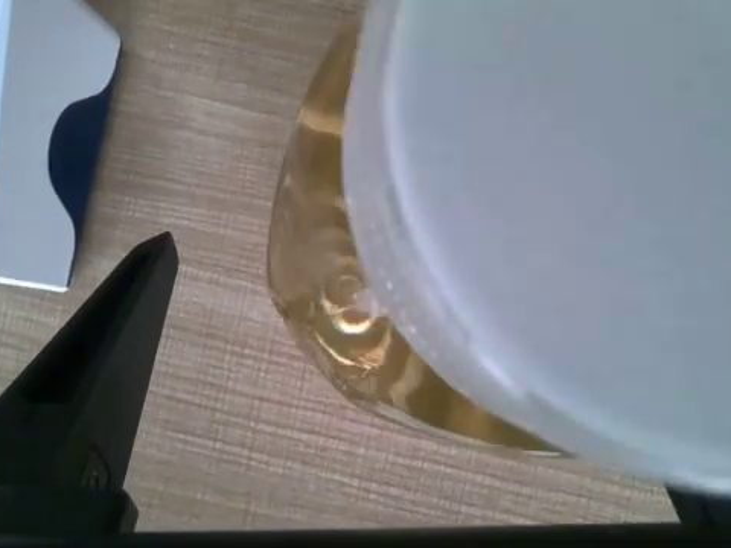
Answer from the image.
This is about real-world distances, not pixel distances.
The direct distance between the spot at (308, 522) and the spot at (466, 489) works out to 6.2 centimeters.
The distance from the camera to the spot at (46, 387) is 7.5 centimeters.
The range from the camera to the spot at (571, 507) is 19.1 centimeters.
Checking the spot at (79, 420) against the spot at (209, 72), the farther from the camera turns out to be the spot at (209, 72).
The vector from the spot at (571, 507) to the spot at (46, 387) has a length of 18.6 centimeters.
